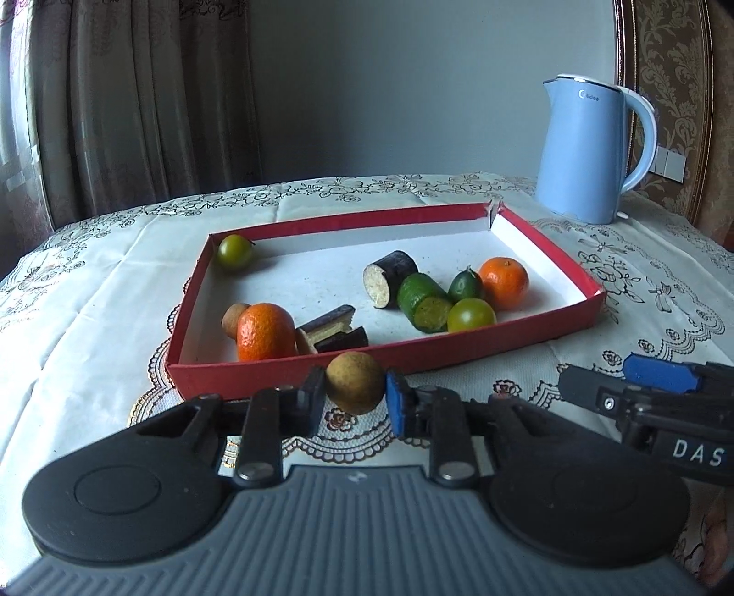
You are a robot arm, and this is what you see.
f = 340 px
Q: Pixel (x=381, y=33) and the cut cucumber near (x=423, y=301): which one is nearer to the camera?
A: Looks like the cut cucumber near (x=423, y=301).
Q: Kindly provide the distance between the red tray near (x=294, y=370) and the cut cucumber near (x=423, y=301).
A: Approximately 3.9 inches.
Q: Measure how far the light blue kettle near (x=592, y=151) and the round brown fruit near (x=354, y=382) are from each other.
A: 19.9 inches or so.
Q: At what distance from the camera does the round brown fruit near (x=354, y=382) appear?
A: I'd say 5.0 inches.
Q: What depth does the camera see the red tray near (x=294, y=370) at?
A: It's roughly 7.0 inches from the lens.
Q: What's the depth to the light blue kettle near (x=592, y=151)?
A: About 15.5 inches.
